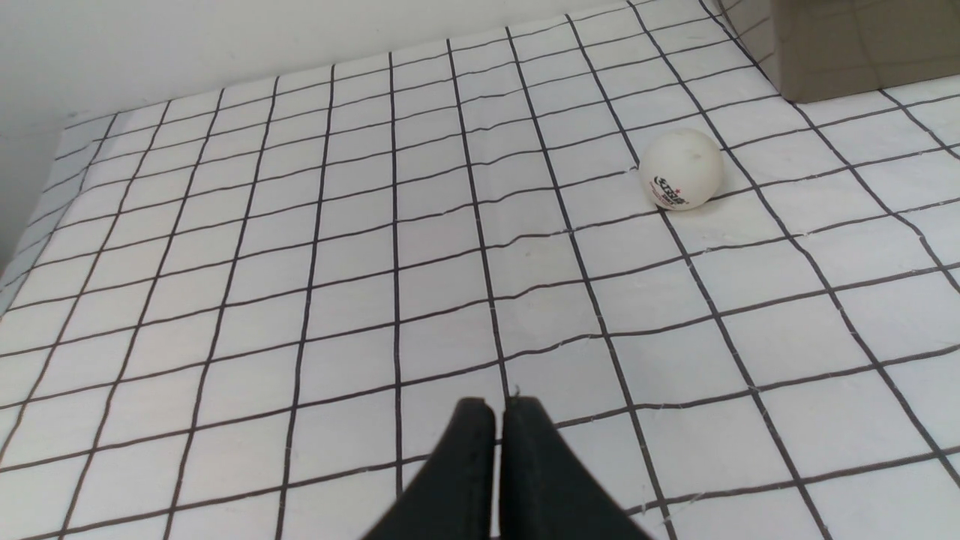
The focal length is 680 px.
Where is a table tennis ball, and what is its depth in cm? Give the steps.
Location: (681, 163)
Edges: (644, 186), (719, 152)
Span in the image = √((719 − 644)² + (186 − 152)²) = 82 px
True span ≈ 3.8 cm
Distance = focal length × true span ÷ span in the image = 680 × 3.8 ÷ 82 = 31.5 cm
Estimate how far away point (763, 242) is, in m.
0.32
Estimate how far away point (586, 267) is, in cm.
32.5
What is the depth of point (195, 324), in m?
0.35
